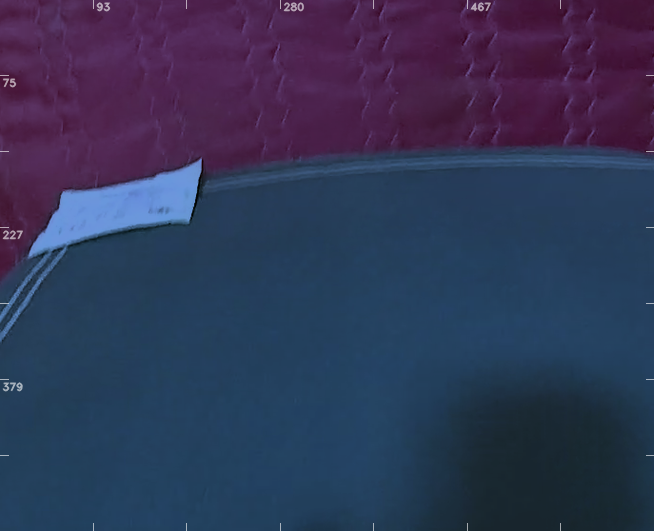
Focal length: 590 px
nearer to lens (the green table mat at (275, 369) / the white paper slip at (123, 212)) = green table mat
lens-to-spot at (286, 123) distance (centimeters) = 55
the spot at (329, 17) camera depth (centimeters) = 51
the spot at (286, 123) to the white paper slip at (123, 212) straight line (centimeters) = 17
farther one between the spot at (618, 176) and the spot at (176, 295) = spot at (618, 176)
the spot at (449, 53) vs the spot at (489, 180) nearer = spot at (489, 180)
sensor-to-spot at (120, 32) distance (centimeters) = 51
